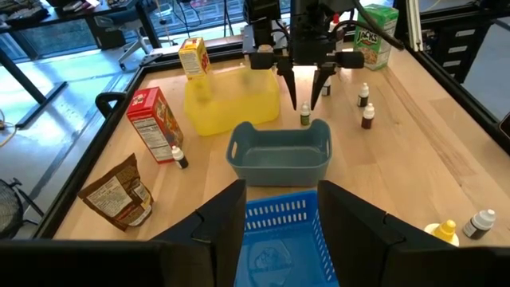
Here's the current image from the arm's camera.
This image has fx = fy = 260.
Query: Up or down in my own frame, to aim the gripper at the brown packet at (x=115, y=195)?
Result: It's down in the gripper's frame.
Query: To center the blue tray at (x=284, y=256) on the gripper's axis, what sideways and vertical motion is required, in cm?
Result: The gripper should go 2.3 centimeters right and 18.8 centimeters down.
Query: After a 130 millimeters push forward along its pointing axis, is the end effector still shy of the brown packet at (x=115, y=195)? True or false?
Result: True.
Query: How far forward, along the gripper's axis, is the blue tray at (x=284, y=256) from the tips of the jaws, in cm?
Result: The blue tray at (x=284, y=256) is 16.4 centimeters ahead.
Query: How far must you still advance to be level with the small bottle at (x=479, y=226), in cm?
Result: Roughly 14.7 centimeters.
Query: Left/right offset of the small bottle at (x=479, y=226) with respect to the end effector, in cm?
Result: For the small bottle at (x=479, y=226): 24.3 centimeters right.
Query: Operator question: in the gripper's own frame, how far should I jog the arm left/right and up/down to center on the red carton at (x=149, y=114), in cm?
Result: You'd move 18.2 centimeters left and 3.6 centimeters down.
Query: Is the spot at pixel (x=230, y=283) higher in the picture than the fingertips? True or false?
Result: False.
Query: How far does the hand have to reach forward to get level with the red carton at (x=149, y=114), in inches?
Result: Close to 11.9 inches.
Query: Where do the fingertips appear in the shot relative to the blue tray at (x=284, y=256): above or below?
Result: The fingertips appear above the blue tray at (x=284, y=256) in the shot.
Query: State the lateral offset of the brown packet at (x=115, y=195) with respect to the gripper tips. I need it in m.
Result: That's 0.205 meters left.
